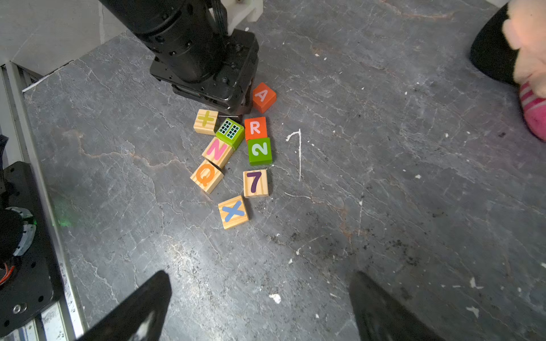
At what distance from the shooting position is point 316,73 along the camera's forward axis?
29.1 cm

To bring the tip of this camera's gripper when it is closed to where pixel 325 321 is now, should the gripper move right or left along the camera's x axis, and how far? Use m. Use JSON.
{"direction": "right", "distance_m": 0.065}

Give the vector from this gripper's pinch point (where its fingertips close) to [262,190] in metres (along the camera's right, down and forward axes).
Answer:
(-0.001, -0.028, 0.134)

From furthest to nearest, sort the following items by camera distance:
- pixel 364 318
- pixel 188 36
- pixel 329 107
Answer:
pixel 329 107
pixel 188 36
pixel 364 318

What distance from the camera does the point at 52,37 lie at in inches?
14.17

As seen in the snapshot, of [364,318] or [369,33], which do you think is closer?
[364,318]

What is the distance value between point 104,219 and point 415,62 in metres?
0.48

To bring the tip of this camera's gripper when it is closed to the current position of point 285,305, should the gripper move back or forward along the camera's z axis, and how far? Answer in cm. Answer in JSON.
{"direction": "forward", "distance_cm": 11.0}

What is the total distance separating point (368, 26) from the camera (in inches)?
12.18

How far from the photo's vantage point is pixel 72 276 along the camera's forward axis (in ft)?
0.76

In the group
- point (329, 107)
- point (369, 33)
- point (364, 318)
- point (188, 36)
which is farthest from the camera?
point (369, 33)

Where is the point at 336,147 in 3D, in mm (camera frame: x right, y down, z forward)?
(98, -29, 253)

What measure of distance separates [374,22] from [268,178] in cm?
29.9

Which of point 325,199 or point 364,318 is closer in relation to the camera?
point 364,318

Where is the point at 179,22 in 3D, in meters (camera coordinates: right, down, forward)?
(-0.056, -0.093, 0.130)

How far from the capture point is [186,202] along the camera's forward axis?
0.25 m

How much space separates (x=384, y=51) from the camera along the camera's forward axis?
0.29 m

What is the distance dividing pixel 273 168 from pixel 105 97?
29.7cm

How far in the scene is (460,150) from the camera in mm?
239

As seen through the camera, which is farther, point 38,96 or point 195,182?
point 38,96

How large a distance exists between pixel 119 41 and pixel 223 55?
11.85 inches

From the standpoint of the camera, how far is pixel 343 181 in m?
0.24

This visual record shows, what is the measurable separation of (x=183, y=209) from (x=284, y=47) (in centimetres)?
27.7

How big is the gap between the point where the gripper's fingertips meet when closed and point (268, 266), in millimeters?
133

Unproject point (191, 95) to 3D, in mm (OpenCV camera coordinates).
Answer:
(-72, -71, 194)

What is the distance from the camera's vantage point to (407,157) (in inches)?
9.52

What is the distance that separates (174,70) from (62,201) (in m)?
0.25
